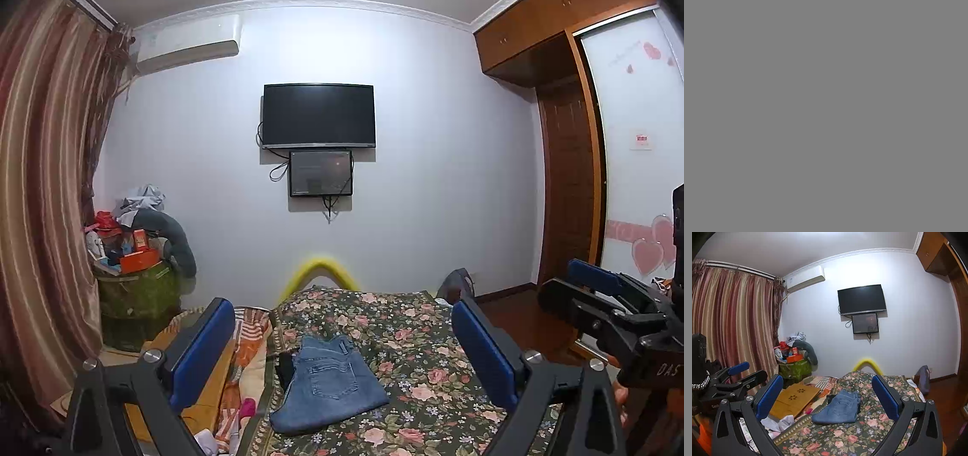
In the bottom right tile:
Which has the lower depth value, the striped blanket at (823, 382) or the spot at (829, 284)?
the striped blanket at (823, 382)
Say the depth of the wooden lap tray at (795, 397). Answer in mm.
846 millimeters
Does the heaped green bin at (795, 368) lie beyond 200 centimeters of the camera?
nope
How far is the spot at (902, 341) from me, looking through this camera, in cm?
136.5 centimeters
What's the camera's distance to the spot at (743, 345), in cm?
124.7 centimeters
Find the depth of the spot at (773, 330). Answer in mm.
1992 millimeters
